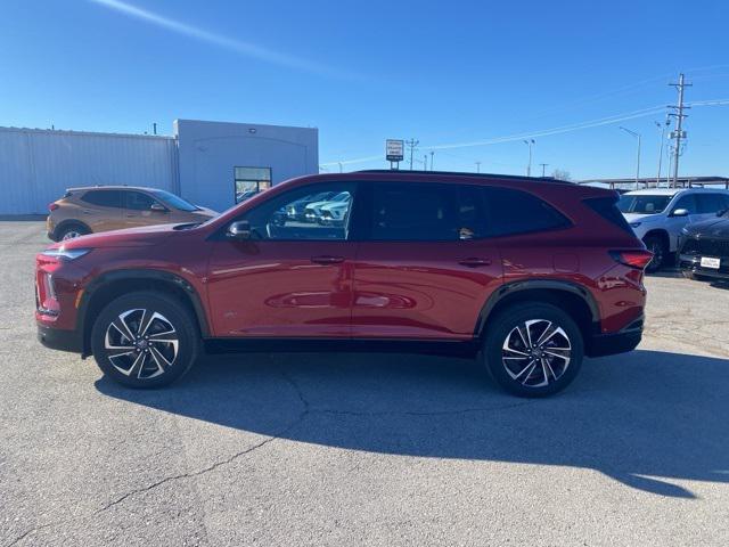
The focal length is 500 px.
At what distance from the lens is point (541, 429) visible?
12.1 ft

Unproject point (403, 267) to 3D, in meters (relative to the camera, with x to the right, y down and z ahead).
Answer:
(0.32, -0.05, 4.03)

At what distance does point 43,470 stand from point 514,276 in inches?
138

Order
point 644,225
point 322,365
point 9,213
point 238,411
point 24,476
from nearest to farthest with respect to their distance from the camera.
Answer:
point 24,476 < point 238,411 < point 322,365 < point 644,225 < point 9,213

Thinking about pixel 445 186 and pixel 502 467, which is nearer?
pixel 502 467

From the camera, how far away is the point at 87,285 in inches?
158

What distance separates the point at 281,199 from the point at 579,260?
8.19 ft

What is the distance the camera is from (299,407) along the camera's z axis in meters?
3.92

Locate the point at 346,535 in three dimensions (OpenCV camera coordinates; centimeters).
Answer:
(-9, 131, 251)

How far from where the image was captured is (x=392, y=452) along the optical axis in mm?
3285

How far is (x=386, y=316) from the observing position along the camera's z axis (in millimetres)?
4109

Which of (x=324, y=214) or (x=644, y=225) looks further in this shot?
(x=644, y=225)

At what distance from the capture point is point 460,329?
13.6 feet

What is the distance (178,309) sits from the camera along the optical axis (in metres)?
4.05

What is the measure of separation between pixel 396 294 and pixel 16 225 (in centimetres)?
2318

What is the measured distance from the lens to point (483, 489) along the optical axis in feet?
9.59

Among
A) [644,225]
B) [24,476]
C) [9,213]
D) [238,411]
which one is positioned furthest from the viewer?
[9,213]

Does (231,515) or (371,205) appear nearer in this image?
(231,515)

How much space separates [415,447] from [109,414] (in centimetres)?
226

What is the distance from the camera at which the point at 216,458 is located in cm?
318

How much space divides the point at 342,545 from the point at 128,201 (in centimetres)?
1194

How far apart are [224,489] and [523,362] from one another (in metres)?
2.56

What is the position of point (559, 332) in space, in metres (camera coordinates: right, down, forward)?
(1.62, 0.49, 4.15)
